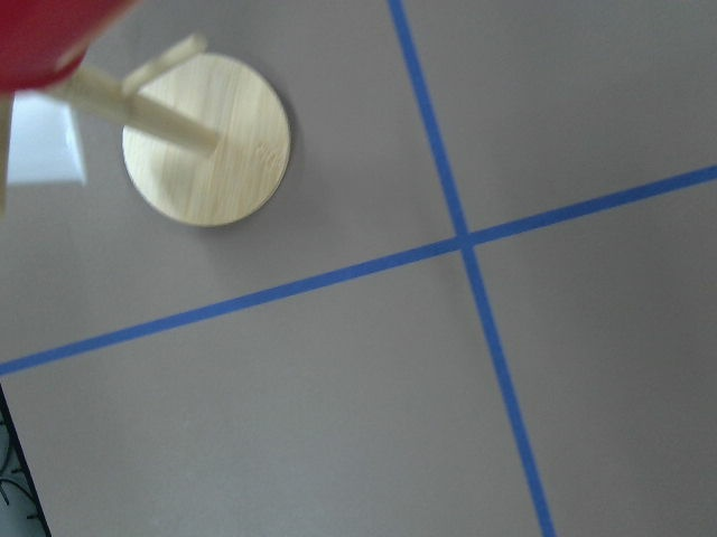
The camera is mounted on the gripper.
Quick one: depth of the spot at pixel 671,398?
~38.3 cm
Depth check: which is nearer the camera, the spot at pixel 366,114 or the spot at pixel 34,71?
the spot at pixel 34,71
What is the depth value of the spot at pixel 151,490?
~42.3 cm
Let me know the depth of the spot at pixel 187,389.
~41.4 cm
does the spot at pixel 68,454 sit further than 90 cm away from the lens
no
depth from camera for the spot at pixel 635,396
~38.5 cm
